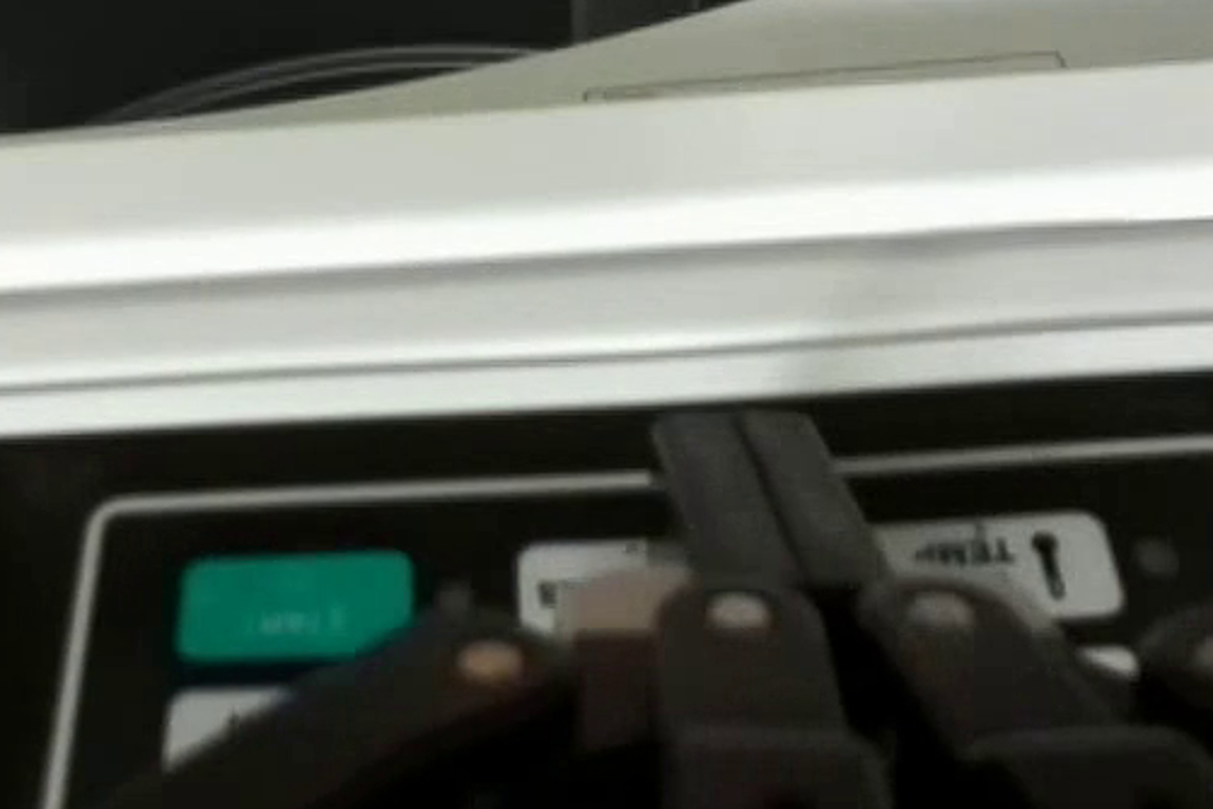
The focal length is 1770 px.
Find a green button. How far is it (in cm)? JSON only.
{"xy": [269, 607], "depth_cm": 18.5}
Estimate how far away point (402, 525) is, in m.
0.19
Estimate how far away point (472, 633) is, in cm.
12.2
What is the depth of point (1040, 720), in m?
0.11
